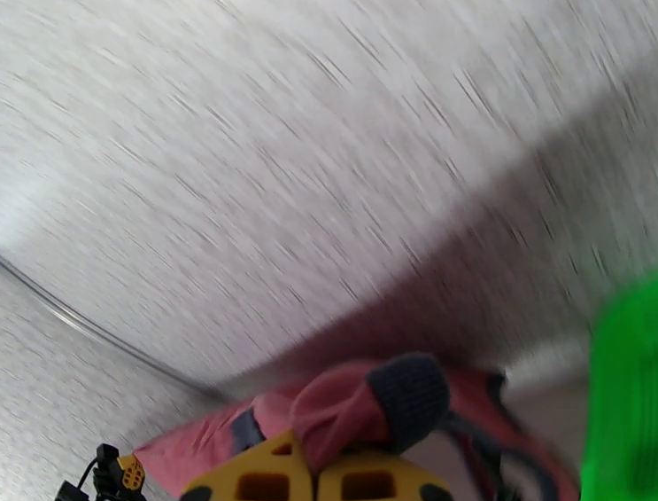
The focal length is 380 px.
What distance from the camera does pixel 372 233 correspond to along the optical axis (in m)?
0.34

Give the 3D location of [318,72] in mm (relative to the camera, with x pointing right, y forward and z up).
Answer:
(-7, 236, 122)

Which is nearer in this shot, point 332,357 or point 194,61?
point 194,61

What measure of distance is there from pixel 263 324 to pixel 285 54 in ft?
1.24

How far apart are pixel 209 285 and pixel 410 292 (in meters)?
0.26

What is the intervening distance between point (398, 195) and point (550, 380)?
358 mm

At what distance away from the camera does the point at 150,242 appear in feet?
1.43

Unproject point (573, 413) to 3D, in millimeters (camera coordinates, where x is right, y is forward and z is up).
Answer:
(316, 359, -205)

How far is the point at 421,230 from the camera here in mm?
319

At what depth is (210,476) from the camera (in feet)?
0.20

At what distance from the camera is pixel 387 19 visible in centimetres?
19.6

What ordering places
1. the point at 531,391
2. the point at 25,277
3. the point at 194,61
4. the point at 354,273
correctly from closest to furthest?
the point at 194,61 → the point at 354,273 → the point at 531,391 → the point at 25,277

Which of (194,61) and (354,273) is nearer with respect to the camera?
(194,61)

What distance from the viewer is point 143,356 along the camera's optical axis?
786 mm

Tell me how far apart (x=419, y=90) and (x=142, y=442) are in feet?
2.92

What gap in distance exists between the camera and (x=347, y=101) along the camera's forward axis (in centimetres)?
24.8

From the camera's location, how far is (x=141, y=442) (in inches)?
27.74

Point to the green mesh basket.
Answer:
[637,401]
